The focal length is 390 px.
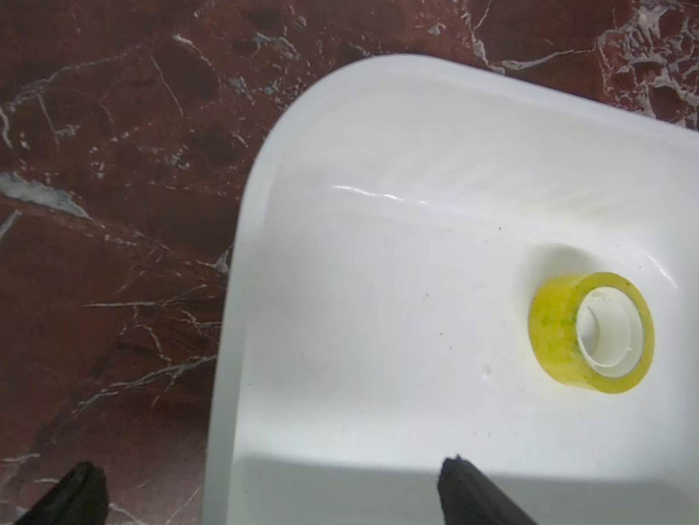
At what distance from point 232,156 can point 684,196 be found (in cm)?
18.5

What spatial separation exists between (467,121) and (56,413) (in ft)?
0.545

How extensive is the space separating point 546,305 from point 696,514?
0.118 metres

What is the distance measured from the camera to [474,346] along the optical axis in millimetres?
187

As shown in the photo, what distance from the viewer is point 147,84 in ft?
0.459

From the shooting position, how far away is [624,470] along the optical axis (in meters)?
0.214

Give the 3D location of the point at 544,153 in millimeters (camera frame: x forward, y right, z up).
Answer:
(156, 67, 36)

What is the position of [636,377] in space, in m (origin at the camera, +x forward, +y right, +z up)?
(0.199, 0.120, -0.046)

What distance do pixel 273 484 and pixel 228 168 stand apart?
0.380 feet

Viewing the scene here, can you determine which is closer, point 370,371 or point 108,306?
point 108,306

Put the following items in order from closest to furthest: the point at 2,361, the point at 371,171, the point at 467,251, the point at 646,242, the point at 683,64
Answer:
the point at 2,361
the point at 371,171
the point at 467,251
the point at 646,242
the point at 683,64

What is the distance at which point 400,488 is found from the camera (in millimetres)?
167

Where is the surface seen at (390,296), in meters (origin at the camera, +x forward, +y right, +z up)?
(0.172, 0.016, -0.013)

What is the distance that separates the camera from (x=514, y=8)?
0.709 feet

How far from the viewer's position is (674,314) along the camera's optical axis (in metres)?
0.232

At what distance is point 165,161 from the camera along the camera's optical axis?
0.462ft

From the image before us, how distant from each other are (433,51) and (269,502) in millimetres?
196

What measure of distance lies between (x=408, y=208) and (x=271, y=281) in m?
0.068

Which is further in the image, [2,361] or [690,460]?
[690,460]

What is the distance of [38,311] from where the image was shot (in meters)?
0.119

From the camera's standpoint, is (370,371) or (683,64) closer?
(370,371)

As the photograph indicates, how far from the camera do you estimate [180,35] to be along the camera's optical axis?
14.7 centimetres

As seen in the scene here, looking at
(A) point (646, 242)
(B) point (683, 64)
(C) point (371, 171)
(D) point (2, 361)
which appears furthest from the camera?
(B) point (683, 64)
